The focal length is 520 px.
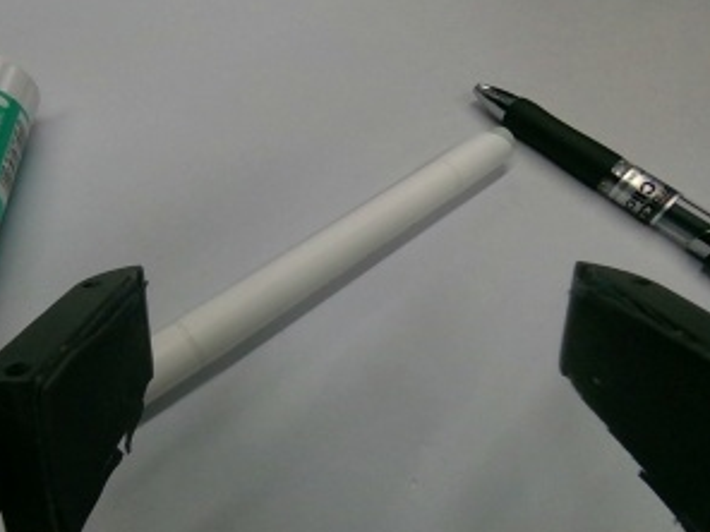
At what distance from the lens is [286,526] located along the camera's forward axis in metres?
0.109

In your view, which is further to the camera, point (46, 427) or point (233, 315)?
point (233, 315)

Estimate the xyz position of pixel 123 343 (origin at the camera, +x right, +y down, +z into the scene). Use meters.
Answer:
(-0.035, 0.012, 0.076)

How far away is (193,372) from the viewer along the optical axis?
120 millimetres

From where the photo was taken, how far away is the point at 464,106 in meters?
0.193

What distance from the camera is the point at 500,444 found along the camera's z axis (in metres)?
0.125

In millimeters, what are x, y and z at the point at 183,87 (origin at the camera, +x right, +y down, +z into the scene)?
(-63, -65, 184)

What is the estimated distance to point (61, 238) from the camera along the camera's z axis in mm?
142

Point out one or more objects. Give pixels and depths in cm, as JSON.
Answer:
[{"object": "black pen", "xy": [644, 195], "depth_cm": 16.5}, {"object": "white pen", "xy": [332, 248], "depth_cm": 14.0}]

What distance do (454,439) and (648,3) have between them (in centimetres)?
22.9

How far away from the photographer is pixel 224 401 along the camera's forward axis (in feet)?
0.400

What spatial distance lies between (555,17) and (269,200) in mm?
161

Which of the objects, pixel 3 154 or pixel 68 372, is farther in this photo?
pixel 3 154

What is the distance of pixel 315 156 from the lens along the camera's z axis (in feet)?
0.560

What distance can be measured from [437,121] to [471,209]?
0.134ft

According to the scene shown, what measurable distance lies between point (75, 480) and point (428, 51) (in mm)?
197

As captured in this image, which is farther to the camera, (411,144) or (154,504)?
(411,144)

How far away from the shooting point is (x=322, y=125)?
180 millimetres
